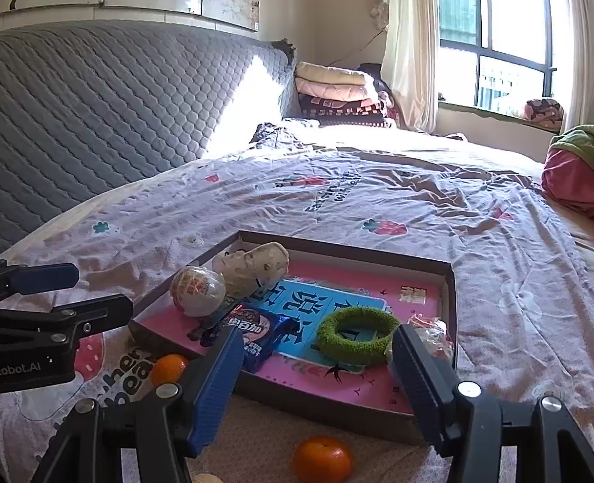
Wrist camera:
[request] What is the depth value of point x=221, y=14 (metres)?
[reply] 1.294 metres
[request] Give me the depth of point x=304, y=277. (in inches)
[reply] 14.8 inches
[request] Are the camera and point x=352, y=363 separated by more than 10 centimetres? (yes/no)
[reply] yes
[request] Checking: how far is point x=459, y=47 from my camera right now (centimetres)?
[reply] 247.2 centimetres
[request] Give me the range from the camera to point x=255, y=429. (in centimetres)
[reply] 19.1 centimetres
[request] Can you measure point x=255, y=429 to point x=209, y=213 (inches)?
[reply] 17.0 inches
